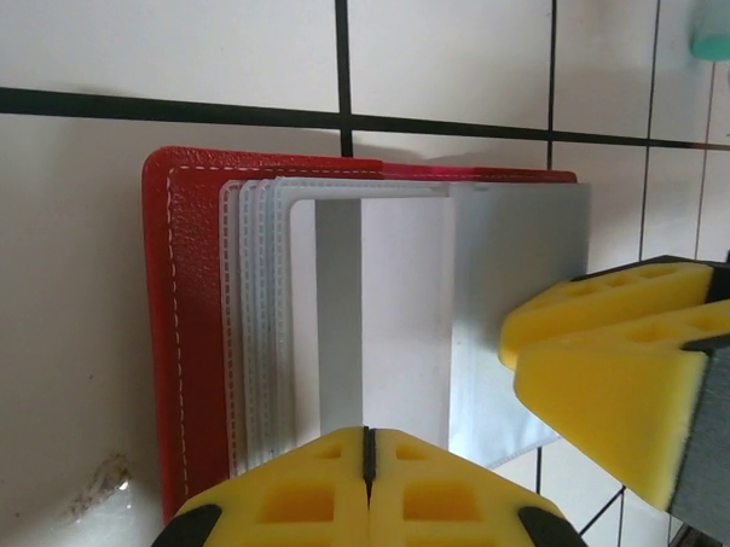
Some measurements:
Tell me the distance between the camera and the whitish credit card at (397, 313). Answer in centimeters. Roughly is fine. Looks like 12cm.
Camera-to-pixel (192, 430) range, in centimeters? Roughly is fine. About 9cm from the camera.
What depth does the camera see pixel (478, 91) at, in centimeters? Roughly is fine. Close to 15cm.
Work out how far pixel (639, 349) is from the camera's viewpoint. Answer in centimeters. Roughly is fine. It's roughly 10cm from the lens.
Between pixel (392, 272) and pixel (162, 481), which is nearer the lens? Closer: pixel (162, 481)
Who is nearer to the camera, pixel (148, 342) or pixel (416, 222)? Closer: pixel (148, 342)
How far apart are pixel (392, 272) and pixel (148, 342) in real space, point to point, in centimeters? Roughly is fine. I'd say 6cm.
